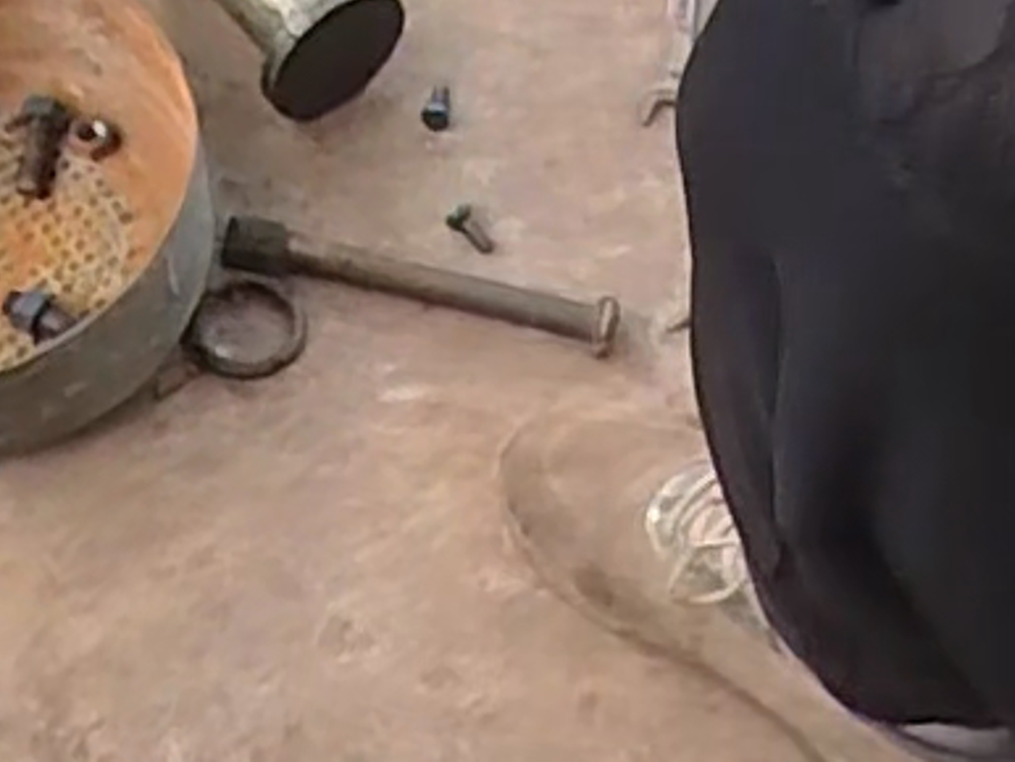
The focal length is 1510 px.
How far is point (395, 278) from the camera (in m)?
0.807
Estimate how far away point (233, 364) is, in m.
0.818
